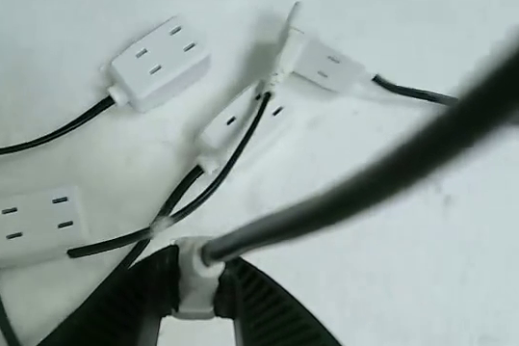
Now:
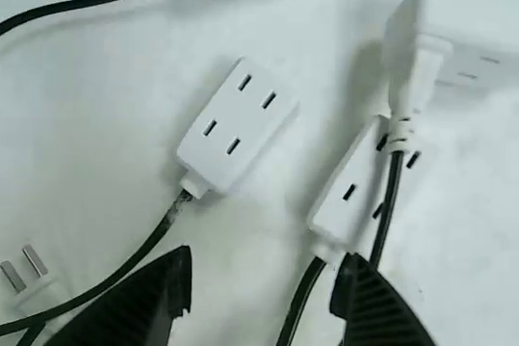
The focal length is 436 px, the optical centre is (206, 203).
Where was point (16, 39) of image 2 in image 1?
out of view
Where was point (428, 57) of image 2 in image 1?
[294, 43]
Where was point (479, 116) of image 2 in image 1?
[324, 105]
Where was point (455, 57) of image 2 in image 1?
[314, 52]
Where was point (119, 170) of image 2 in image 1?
[58, 74]
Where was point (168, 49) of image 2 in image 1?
[123, 3]
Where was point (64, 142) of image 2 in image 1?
[16, 42]
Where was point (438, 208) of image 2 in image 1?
[287, 156]
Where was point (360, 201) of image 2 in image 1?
[236, 127]
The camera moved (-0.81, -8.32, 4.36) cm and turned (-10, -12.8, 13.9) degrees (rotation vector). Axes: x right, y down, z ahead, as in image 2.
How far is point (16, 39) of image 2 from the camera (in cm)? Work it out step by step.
In image 1: out of view, so can't triangulate
Estimated depth ≈ 21.8 cm
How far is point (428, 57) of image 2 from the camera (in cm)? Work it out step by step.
In image 1: (294, 43)
Lens distortion: small
Without the rotation = (294, 43) rotated by (10, 12.8, -13.9) degrees = (355, -97)
Disparity in y = -97 - 57 = -154 px
Pixels from centre = -97 - 203 = -300 px
Depth = (focal length · move down - pixels from centre · move ahead) / disparity = (436 · (-8.32) - (-300) · 4.36) / (-154) = (-3627.52 - (-1308)) / (-154) = -2319.52 / (-154) = 15.1 cm
